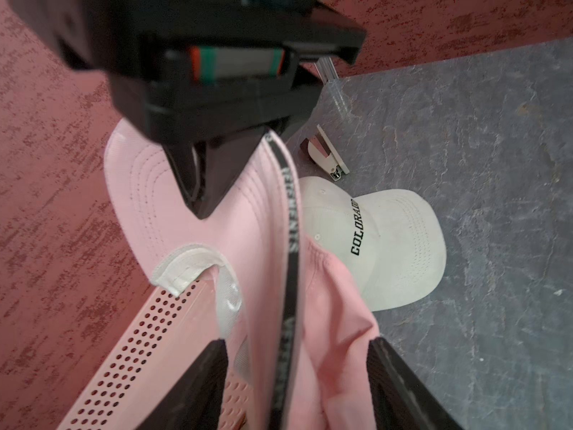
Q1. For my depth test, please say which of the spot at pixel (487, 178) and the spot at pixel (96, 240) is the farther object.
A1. the spot at pixel (96, 240)

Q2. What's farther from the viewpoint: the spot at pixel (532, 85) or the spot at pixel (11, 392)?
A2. the spot at pixel (11, 392)

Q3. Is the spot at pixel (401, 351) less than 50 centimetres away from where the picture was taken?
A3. yes

